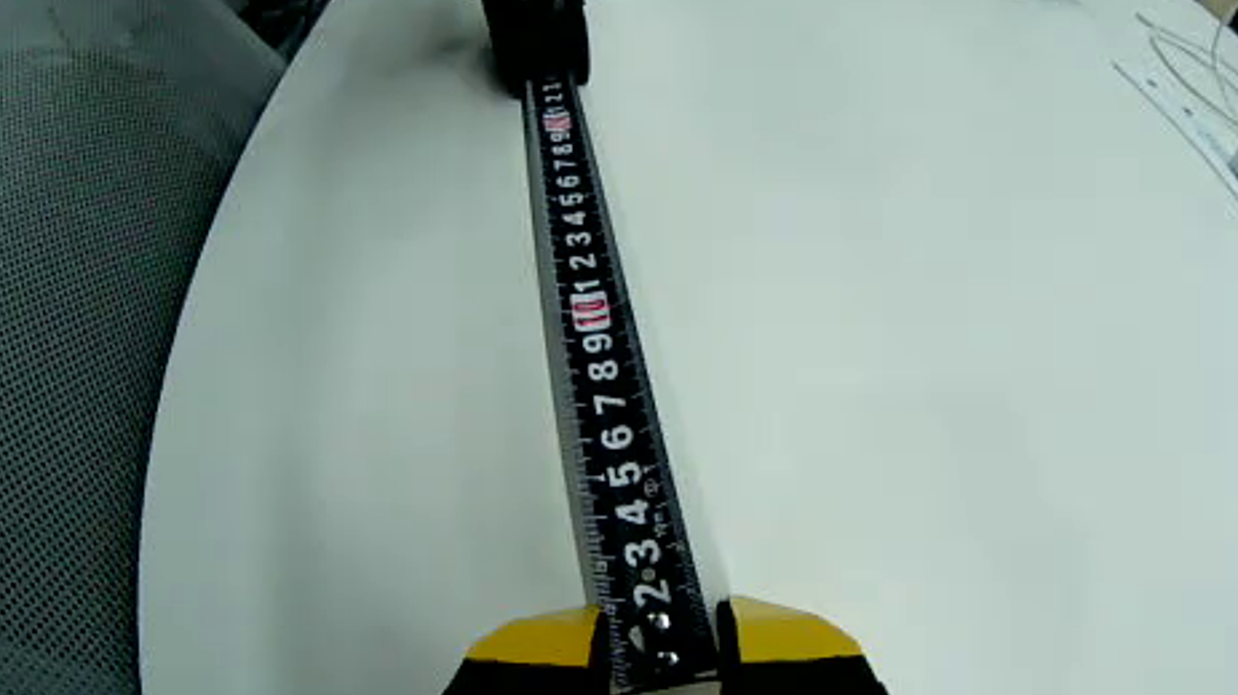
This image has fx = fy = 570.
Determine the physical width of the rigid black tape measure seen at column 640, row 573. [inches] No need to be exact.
1
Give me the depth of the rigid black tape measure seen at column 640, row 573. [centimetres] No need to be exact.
12
